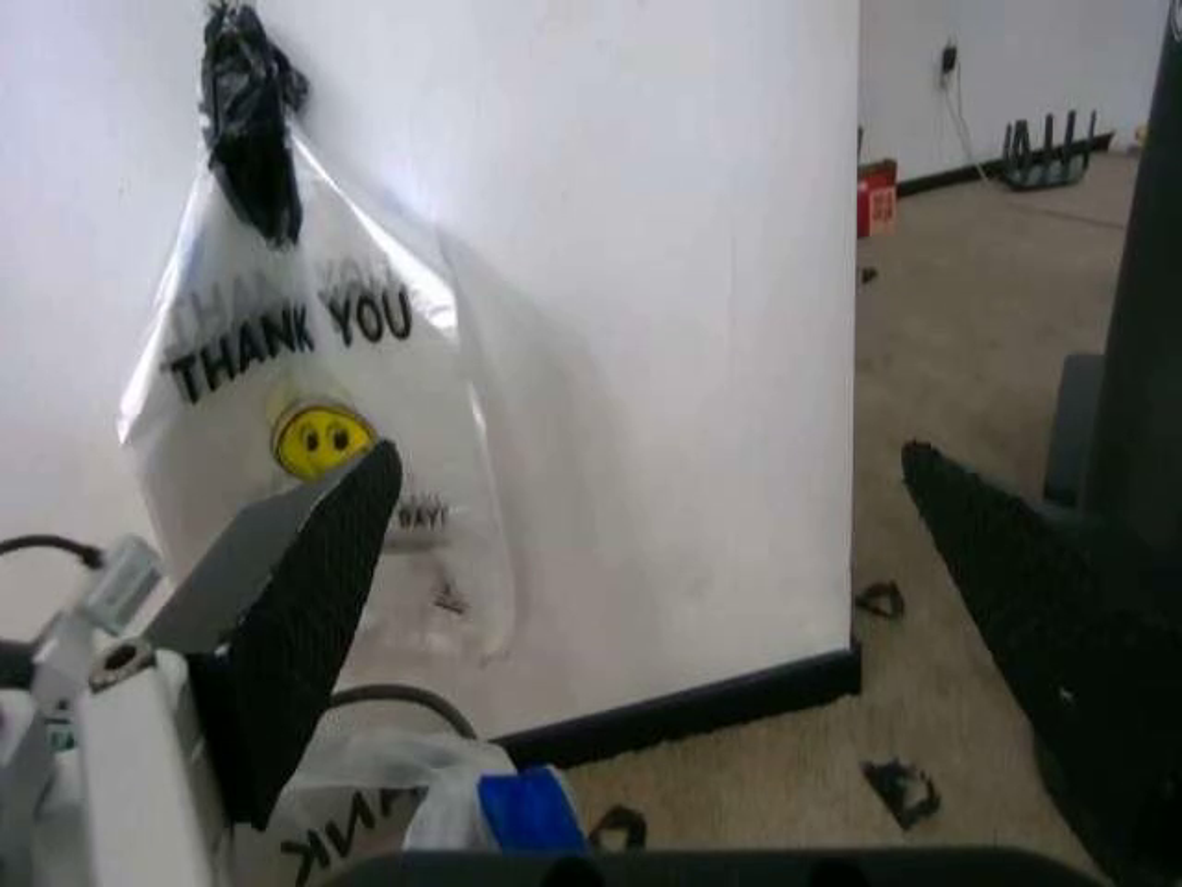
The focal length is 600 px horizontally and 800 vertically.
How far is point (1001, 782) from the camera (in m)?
0.61
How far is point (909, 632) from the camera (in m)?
0.79
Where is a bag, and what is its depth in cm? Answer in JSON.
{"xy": [301, 342], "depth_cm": 52.5}
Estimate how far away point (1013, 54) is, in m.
2.56
